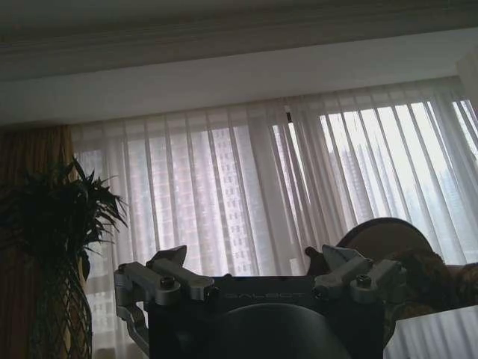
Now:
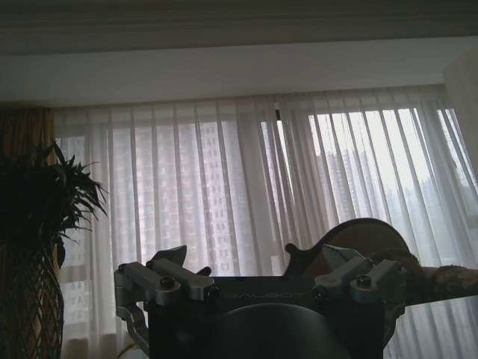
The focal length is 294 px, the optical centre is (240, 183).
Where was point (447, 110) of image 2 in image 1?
[462, 101]
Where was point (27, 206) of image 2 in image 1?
[52, 222]
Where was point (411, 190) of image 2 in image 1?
[430, 185]
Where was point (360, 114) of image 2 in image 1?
[372, 110]
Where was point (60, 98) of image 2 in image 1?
[76, 115]
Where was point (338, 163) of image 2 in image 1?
[353, 162]
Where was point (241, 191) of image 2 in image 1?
[256, 195]
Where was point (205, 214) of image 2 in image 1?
[219, 217]
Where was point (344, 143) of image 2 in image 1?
[357, 142]
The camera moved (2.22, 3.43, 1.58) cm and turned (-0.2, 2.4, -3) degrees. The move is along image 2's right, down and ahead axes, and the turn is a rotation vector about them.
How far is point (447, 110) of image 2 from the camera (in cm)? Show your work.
Same point in image 1: (462, 101)
Lens distortion: small
Without the rotation = (462, 101) rotated by (0.2, -2.4, 3) degrees = (447, 113)
Parallax in y = 113 - 110 = 3 px, too small to triangulate
Depth by eye ≈ 297.4 cm
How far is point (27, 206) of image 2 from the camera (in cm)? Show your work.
Same point in image 1: (52, 222)
Lens distortion: small
Without the rotation = (52, 222) rotated by (0.2, -2.4, 3) degrees = (32, 212)
Parallax in y = 212 - 206 = 6 px, too small to triangulate
Depth by eye ≈ 154.8 cm
